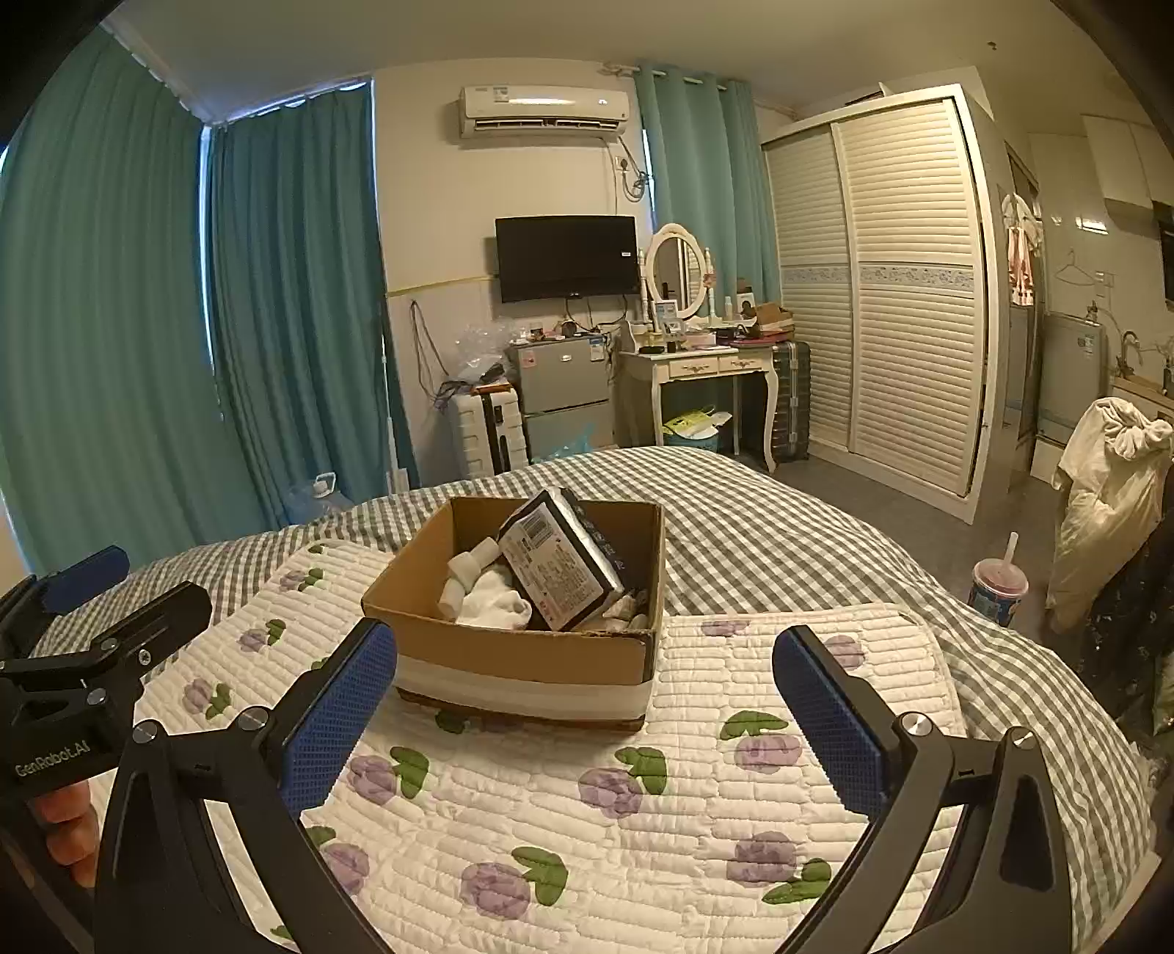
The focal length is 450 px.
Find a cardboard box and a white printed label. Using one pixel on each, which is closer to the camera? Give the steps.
Cardboard box: at (548, 677), depth ≈ 29.3 cm
White printed label: at (556, 577), depth ≈ 38.2 cm
Depths: 29.3 < 38.2
Answer: cardboard box
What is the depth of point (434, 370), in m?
2.077
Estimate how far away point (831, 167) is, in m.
1.719
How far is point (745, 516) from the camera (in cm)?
54.8
